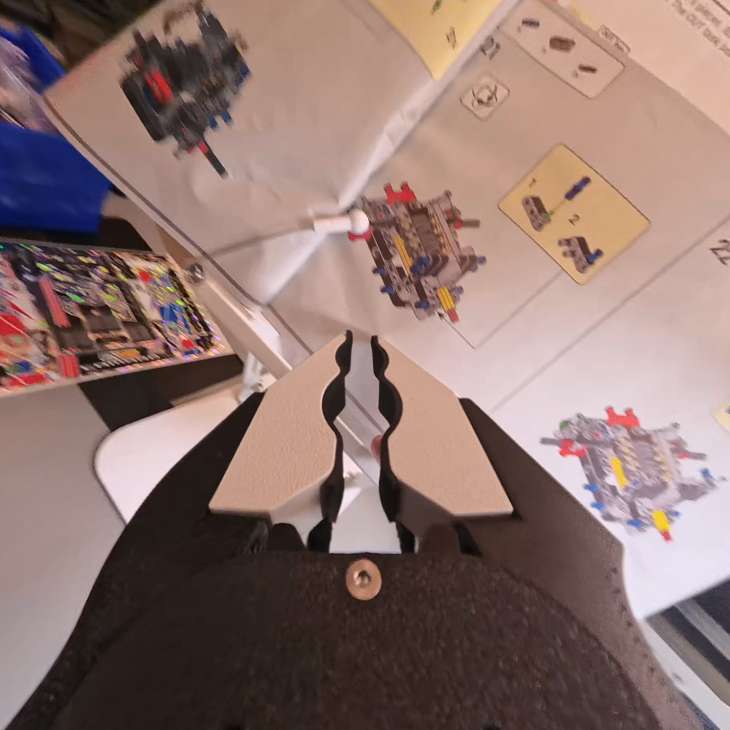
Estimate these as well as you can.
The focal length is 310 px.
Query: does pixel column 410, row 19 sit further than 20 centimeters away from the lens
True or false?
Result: false
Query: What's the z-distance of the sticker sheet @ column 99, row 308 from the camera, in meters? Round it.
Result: Maybe 0.29 meters.
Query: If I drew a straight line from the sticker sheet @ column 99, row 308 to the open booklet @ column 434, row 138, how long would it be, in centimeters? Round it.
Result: Roughly 33 centimeters.
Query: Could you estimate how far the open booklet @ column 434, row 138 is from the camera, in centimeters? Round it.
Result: The depth is 14 centimeters.
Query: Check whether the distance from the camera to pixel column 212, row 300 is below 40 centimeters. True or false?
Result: true
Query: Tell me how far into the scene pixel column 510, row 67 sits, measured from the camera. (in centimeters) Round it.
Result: I'd estimate 13 centimeters.
